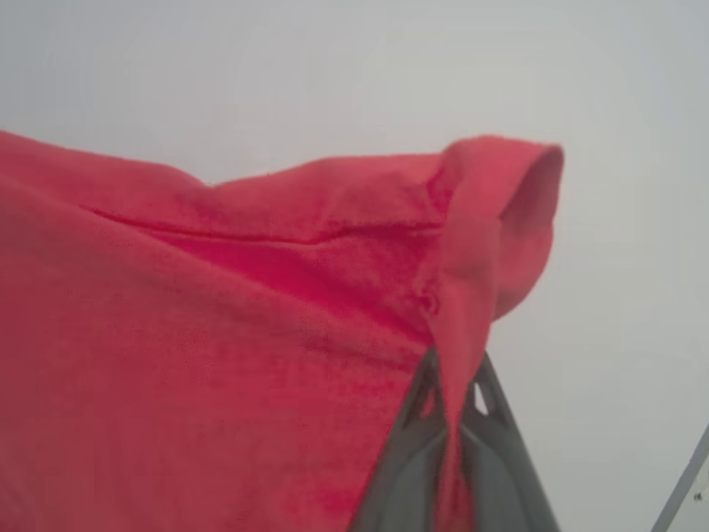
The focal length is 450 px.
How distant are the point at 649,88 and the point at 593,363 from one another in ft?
0.72

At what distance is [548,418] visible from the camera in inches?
14.54

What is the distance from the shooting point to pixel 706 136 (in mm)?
294

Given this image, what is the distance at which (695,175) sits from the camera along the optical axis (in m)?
0.30

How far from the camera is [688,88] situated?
289mm

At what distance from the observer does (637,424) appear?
36.1cm

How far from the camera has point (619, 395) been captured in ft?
1.17

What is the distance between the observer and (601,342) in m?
0.34

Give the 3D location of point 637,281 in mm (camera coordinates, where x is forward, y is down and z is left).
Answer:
(328, 13, -227)

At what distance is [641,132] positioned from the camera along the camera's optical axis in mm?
301

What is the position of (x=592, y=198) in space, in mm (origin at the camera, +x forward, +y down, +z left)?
(316, -52, -179)

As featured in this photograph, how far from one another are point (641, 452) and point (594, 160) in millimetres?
273

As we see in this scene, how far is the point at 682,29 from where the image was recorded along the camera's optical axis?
28.2 cm

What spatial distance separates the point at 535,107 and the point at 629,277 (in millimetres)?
155

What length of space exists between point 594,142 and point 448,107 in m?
0.11

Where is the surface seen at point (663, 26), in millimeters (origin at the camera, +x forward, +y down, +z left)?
(284, -172, -217)
